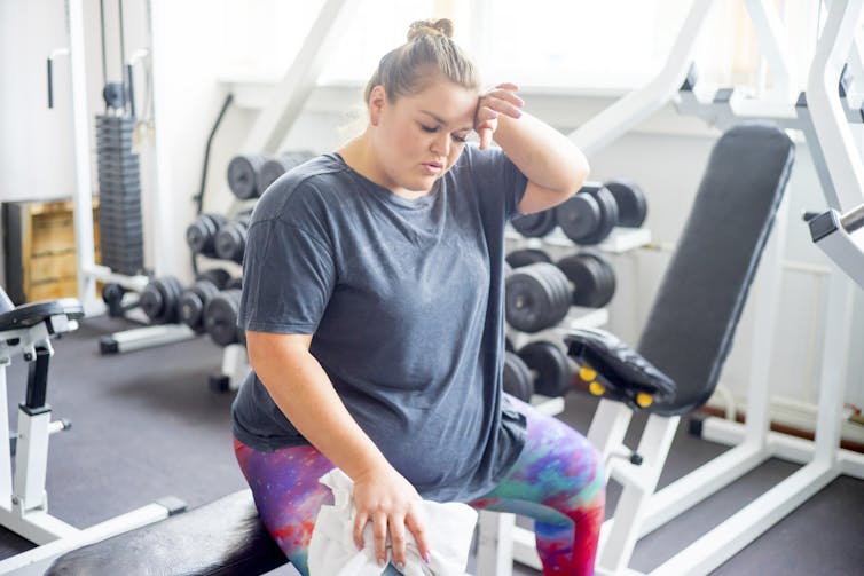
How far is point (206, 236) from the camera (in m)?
3.715
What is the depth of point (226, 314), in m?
3.402
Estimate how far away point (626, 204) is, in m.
3.193
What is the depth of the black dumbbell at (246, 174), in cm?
370.7
